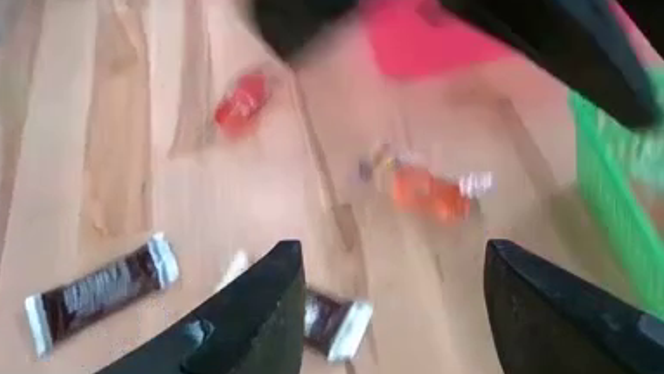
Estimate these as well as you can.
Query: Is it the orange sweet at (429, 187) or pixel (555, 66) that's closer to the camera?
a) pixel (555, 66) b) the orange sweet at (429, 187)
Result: a
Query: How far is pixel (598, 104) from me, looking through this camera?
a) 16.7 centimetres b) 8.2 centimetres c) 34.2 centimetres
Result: a
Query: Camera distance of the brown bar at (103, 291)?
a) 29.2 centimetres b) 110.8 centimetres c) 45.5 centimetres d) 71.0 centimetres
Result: a
